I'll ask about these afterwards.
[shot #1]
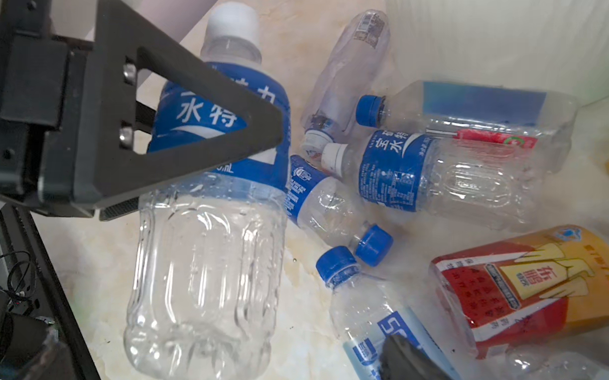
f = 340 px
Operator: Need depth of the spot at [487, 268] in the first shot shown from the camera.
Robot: 26.1 cm
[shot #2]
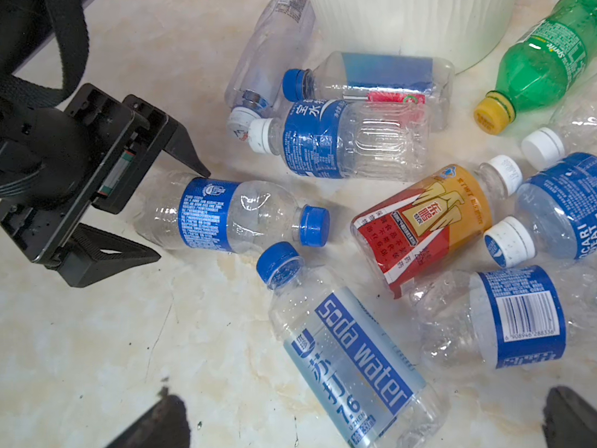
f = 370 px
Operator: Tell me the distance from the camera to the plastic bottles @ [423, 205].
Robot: 24.7 cm
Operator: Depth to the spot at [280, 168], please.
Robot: 37.0 cm
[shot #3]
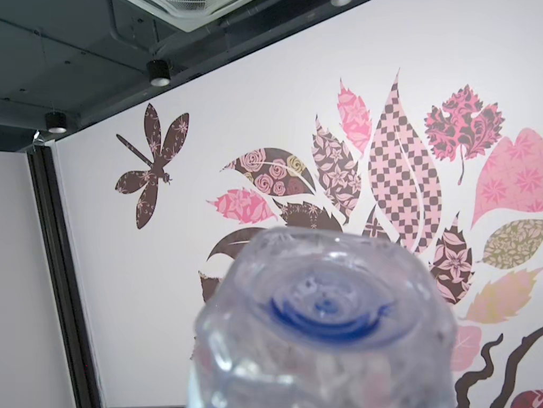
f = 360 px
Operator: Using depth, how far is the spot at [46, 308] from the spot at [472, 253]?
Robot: 74.7 cm
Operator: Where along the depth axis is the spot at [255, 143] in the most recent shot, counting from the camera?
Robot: 54.9 cm
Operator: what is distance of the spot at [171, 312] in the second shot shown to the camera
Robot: 34.3 cm
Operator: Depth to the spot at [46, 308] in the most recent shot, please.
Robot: 72.0 cm
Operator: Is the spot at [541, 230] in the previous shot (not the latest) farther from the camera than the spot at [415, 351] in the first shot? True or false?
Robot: true
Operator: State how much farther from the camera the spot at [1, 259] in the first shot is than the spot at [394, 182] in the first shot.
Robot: 14.8 cm
